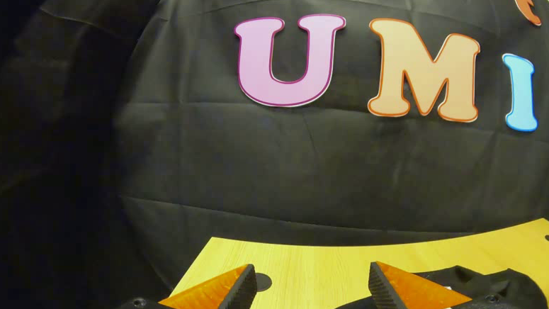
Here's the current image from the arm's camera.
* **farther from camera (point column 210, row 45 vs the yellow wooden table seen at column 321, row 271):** Point column 210, row 45
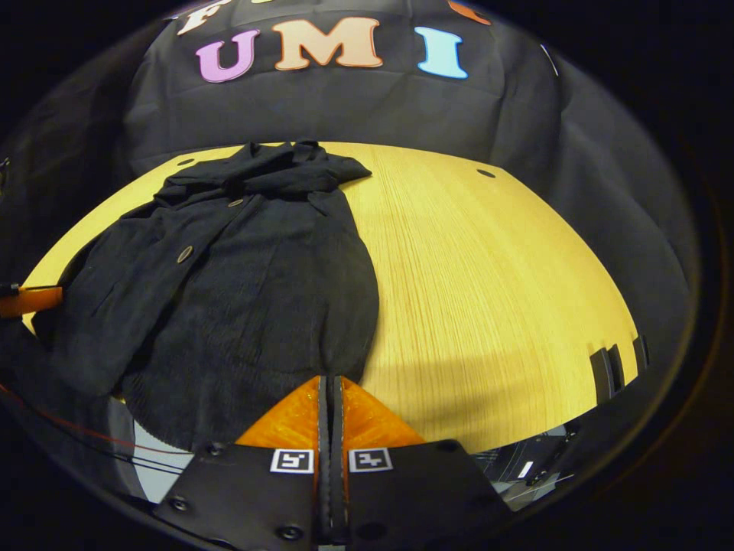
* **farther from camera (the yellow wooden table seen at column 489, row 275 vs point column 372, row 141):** Point column 372, row 141
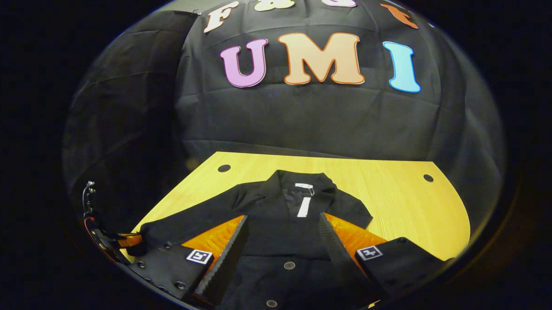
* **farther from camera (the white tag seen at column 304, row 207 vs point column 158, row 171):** Point column 158, row 171
